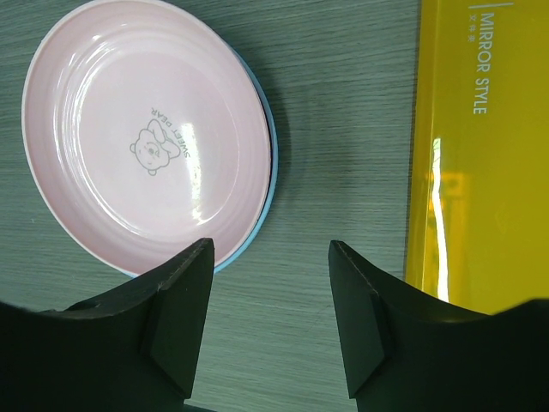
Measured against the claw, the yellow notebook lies right.
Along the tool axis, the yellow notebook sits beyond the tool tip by 3.4 centimeters.
